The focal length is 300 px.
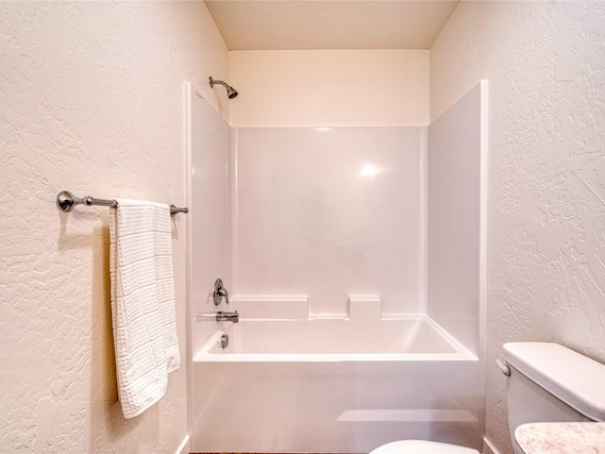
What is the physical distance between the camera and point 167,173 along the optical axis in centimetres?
135

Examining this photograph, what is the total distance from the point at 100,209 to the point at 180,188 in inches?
22.6

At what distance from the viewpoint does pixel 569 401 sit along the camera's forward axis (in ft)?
2.51

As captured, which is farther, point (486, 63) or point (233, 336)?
point (233, 336)

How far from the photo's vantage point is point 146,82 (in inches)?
46.3

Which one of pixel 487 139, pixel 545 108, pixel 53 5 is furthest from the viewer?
pixel 487 139

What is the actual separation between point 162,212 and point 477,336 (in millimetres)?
1580

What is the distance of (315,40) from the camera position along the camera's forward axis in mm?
2173

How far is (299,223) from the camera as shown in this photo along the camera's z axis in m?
2.36

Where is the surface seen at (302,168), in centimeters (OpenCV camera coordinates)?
(0, -45, 236)

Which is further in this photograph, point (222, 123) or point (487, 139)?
point (222, 123)

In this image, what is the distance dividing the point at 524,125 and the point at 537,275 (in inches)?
23.5

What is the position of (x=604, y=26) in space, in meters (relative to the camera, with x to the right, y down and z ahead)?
(0.88, -0.58, 0.87)

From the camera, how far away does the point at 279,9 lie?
6.01 ft

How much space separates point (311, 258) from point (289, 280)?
0.23 metres

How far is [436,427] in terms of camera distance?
153 centimetres

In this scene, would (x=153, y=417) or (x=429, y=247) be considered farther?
(x=429, y=247)

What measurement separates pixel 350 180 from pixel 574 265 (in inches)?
60.4

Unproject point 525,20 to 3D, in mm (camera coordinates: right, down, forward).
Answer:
(889, -821, 1200)

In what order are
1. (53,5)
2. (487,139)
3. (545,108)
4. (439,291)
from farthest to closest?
(439,291) → (487,139) → (545,108) → (53,5)

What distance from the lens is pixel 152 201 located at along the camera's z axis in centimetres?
122

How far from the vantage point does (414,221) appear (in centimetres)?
232

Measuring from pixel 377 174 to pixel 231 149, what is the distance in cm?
115
